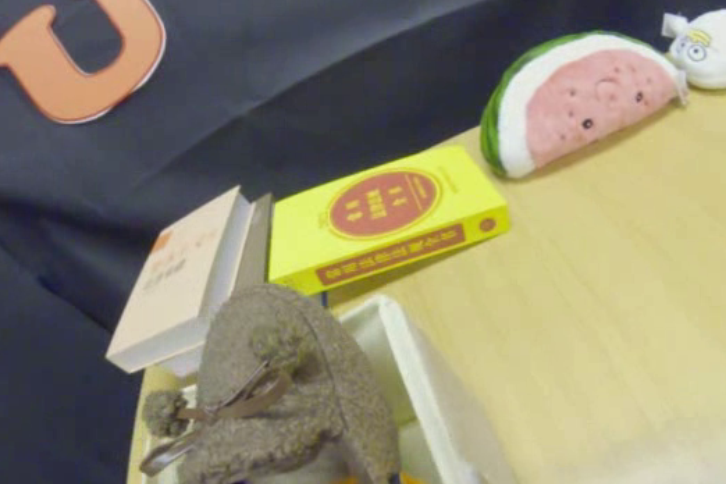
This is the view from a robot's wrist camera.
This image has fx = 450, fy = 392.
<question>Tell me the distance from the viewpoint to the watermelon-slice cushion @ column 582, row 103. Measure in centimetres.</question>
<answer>46.1 cm.</answer>
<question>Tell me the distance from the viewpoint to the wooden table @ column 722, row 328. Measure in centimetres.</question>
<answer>29.7 cm.</answer>
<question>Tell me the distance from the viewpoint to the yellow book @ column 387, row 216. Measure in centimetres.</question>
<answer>48.9 cm.</answer>
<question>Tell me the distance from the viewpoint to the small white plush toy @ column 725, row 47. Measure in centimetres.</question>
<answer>41.4 cm.</answer>
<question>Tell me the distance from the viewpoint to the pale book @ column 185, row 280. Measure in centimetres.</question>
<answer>47.8 cm.</answer>
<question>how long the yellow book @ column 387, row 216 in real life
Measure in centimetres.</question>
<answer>27.0 cm.</answer>
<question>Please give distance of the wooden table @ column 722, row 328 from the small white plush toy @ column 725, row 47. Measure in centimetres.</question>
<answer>48.0 cm.</answer>
